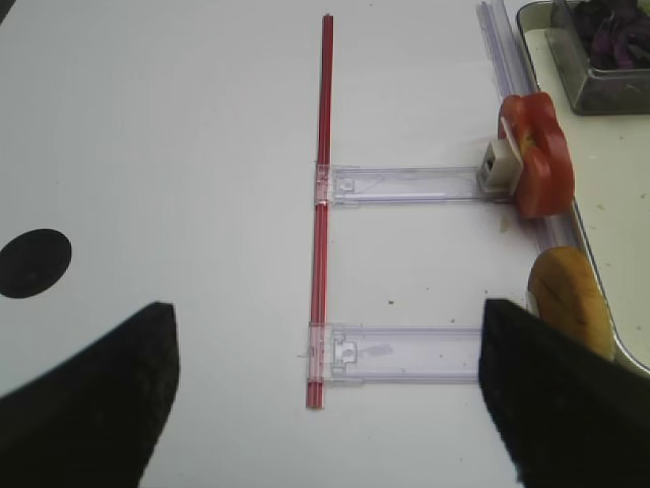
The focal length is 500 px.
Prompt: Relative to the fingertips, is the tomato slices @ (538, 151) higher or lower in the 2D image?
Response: higher

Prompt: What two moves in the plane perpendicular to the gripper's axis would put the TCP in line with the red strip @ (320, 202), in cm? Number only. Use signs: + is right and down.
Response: [-0.3, 6.3]

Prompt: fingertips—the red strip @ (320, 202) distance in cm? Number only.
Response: 28.3

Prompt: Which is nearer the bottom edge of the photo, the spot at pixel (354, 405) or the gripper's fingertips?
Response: the spot at pixel (354, 405)

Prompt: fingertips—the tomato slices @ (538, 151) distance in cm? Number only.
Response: 27.0

